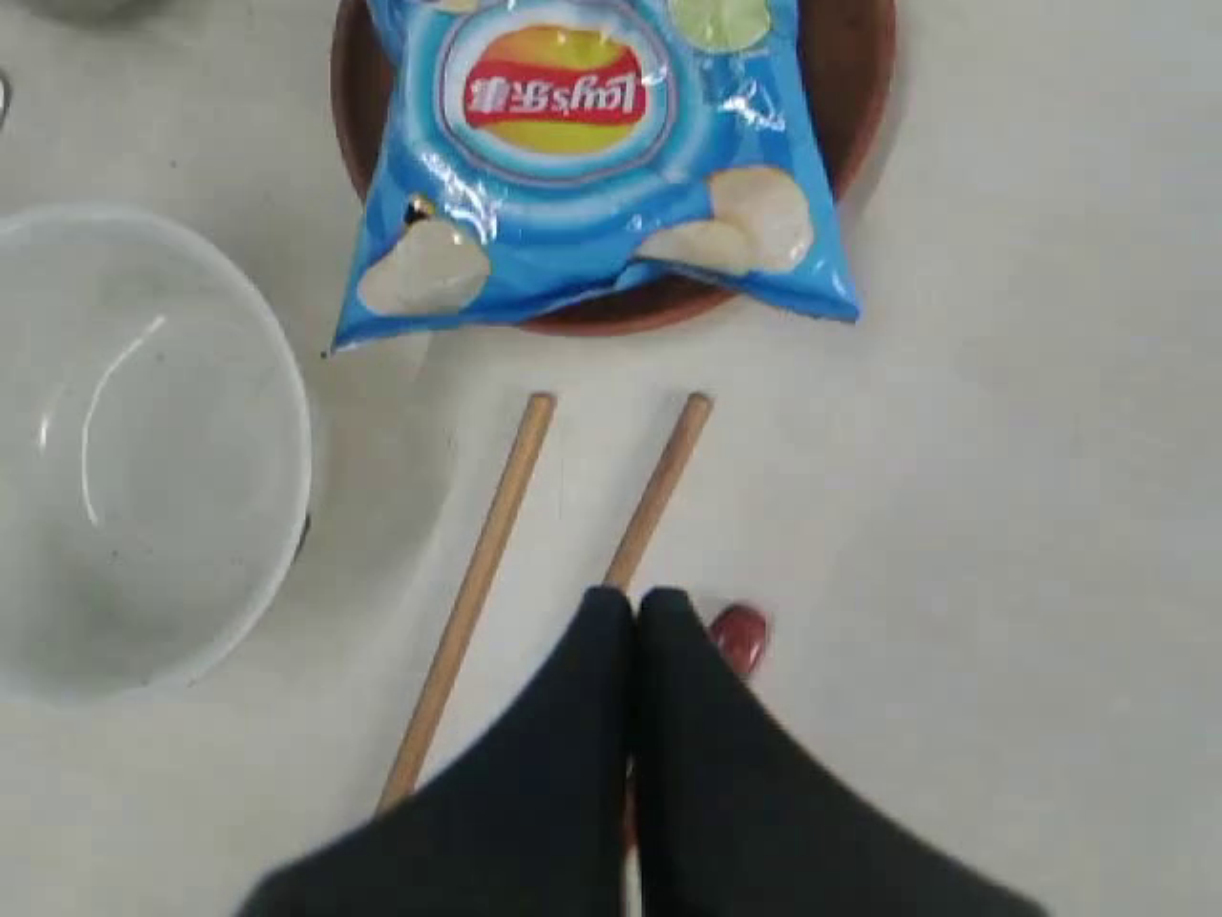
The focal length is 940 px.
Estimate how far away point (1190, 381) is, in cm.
23.4
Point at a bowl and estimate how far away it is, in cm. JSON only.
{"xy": [155, 411], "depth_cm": 28.3}
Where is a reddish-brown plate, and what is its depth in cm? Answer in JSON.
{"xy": [846, 48], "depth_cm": 24.0}
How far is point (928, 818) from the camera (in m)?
0.245
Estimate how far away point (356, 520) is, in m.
0.278
